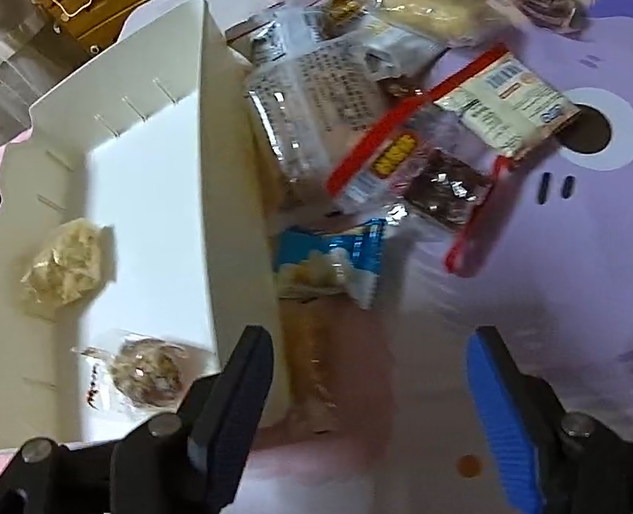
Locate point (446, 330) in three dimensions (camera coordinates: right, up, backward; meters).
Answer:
(0.069, -0.041, -0.238)

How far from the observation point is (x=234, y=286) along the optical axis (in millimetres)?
225

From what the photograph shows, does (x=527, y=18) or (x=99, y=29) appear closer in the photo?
(x=527, y=18)

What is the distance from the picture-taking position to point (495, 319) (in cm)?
22.9

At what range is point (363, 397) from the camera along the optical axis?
242mm

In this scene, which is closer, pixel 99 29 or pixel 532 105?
pixel 532 105

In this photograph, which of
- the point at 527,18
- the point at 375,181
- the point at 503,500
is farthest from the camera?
the point at 527,18

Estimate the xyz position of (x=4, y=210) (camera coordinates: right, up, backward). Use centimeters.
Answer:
(-28.7, 3.5, -34.5)

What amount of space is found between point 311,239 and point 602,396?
0.184 metres

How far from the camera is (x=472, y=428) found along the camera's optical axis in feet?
0.703

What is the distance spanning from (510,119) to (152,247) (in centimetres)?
27.7

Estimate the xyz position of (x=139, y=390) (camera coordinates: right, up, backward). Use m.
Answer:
(-0.116, -0.088, -0.273)

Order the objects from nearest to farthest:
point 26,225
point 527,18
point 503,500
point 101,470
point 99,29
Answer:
point 101,470, point 503,500, point 527,18, point 26,225, point 99,29

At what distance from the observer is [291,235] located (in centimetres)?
28.1

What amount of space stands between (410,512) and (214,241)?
17.2 cm

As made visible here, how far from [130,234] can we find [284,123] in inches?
7.09

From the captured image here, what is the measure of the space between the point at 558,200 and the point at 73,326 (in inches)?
15.07

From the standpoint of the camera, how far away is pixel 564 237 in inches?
8.99

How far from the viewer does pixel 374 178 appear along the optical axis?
256 millimetres

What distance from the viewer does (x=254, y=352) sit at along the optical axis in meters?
0.109

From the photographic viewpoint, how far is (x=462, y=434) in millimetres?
215

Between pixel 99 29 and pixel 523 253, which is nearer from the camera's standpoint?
pixel 523 253

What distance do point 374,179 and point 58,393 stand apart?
0.313 metres
